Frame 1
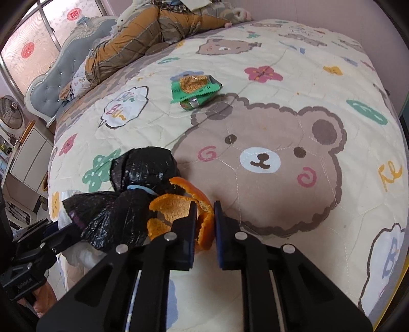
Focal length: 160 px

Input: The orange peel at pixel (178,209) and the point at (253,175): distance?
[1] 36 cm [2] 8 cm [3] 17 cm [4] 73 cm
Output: [2] 8 cm
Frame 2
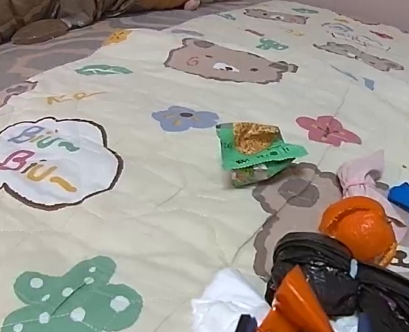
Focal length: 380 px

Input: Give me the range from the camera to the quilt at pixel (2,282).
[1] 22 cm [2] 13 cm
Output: [1] 22 cm
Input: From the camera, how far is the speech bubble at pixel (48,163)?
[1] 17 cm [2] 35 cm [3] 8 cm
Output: [2] 35 cm
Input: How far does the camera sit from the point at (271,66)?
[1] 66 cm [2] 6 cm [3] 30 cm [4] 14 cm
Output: [1] 66 cm
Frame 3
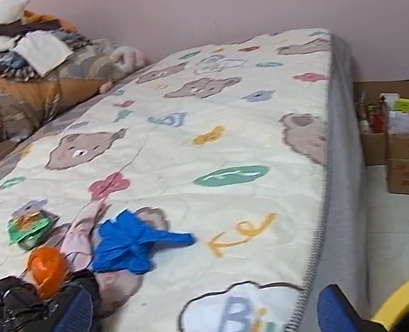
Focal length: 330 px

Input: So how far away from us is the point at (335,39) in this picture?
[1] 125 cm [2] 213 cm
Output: [1] 125 cm
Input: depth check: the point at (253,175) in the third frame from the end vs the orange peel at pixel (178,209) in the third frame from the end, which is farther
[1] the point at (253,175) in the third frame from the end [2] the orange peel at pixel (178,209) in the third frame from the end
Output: [1] the point at (253,175) in the third frame from the end
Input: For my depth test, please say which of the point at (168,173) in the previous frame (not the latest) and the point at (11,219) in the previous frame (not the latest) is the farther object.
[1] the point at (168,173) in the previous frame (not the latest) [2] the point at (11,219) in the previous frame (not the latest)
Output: [1] the point at (168,173) in the previous frame (not the latest)
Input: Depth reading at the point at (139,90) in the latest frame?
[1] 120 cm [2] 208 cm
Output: [1] 120 cm
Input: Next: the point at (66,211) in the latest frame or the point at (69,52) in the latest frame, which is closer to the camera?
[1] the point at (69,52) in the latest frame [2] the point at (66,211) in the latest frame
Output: [2] the point at (66,211) in the latest frame
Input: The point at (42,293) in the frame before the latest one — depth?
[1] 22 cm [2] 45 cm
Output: [1] 22 cm
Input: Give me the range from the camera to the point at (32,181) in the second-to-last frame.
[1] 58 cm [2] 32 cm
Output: [2] 32 cm
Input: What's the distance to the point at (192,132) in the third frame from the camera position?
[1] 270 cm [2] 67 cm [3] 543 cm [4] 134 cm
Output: [2] 67 cm
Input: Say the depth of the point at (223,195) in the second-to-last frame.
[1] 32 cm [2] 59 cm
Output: [1] 32 cm
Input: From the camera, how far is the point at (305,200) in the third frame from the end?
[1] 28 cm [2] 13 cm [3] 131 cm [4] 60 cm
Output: [2] 13 cm
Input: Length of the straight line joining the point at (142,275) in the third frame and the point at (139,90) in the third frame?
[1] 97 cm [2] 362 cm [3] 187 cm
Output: [1] 97 cm
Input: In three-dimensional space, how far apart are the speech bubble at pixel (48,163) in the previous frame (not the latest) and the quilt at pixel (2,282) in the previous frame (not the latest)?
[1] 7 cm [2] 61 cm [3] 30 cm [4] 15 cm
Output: [4] 15 cm
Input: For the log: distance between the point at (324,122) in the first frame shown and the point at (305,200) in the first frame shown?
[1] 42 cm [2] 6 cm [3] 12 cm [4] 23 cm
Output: [3] 12 cm
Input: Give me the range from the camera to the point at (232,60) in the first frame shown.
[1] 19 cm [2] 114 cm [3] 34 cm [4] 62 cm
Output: [3] 34 cm
